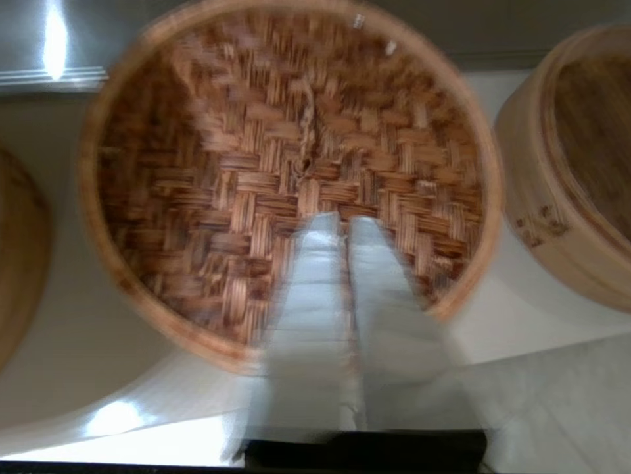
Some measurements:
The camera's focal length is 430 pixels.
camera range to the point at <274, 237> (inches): 10
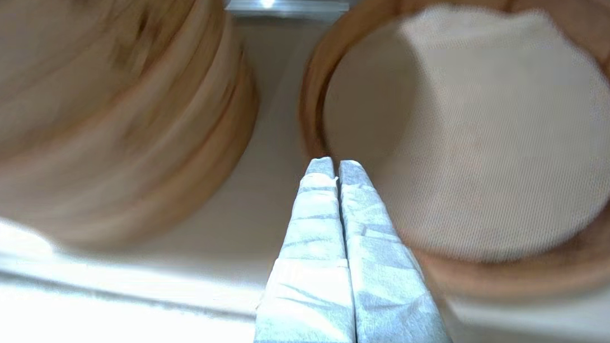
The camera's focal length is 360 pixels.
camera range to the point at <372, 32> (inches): 14
